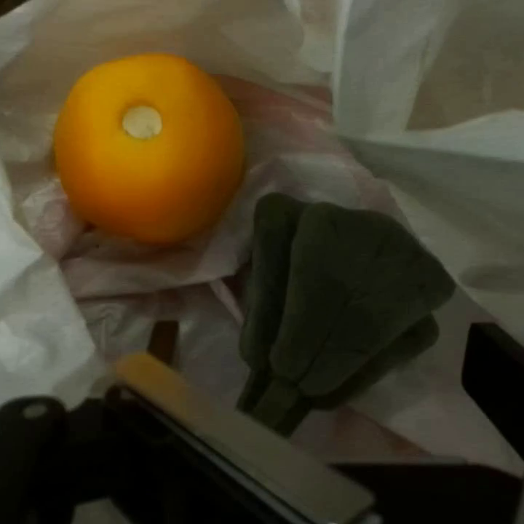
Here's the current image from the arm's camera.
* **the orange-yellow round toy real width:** 0.073m
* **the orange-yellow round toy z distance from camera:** 0.195m
